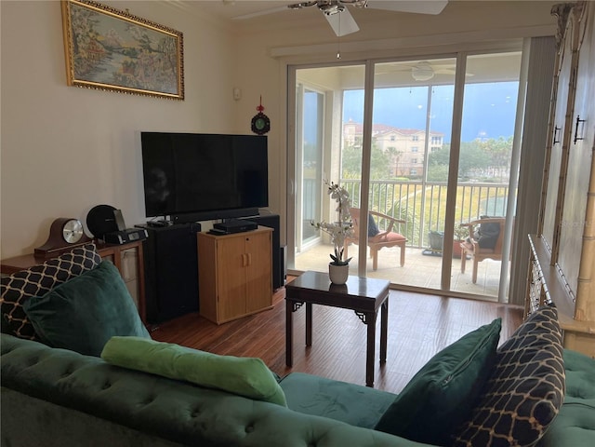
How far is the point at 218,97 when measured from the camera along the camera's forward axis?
4.44 meters

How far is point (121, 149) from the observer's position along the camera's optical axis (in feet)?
11.0

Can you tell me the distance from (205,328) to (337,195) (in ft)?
5.06

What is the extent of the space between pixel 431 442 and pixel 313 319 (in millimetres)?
2503

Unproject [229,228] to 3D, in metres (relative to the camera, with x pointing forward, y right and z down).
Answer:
(3.45, -0.56, 0.04)

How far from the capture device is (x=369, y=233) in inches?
177

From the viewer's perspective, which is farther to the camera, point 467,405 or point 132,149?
point 132,149

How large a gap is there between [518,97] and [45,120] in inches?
147

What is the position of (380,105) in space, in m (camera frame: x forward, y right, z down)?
(4.26, 0.84, -1.19)

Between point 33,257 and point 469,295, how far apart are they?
366 cm

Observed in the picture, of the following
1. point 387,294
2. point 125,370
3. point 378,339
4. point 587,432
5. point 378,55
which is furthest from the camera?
point 378,55

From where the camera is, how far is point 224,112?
4555 millimetres

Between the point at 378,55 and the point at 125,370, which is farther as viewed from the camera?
the point at 378,55

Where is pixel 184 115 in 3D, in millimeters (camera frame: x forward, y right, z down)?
(3969, -1063, -1019)

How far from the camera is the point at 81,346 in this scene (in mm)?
1600

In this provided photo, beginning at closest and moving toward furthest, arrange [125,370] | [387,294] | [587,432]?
[587,432] < [125,370] < [387,294]

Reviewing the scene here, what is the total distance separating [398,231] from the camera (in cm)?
448

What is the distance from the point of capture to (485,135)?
12.8ft

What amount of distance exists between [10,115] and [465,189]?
366cm

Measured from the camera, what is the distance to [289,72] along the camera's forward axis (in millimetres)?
4508

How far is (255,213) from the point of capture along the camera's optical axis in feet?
13.2

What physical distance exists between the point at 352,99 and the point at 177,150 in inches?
77.4

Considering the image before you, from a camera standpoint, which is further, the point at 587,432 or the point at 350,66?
the point at 350,66
